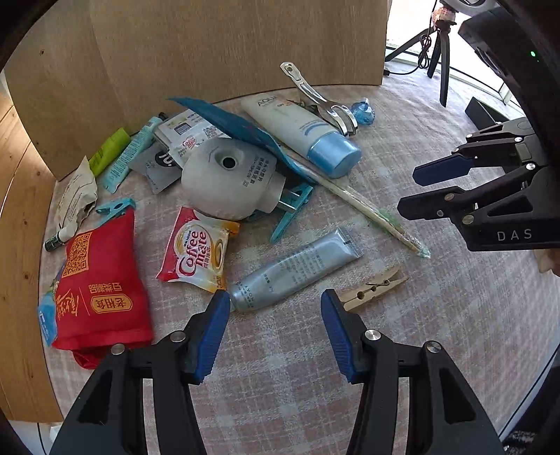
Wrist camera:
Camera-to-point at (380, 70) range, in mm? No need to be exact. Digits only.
227
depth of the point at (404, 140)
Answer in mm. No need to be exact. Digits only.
201
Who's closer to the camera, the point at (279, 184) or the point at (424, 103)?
point at (279, 184)
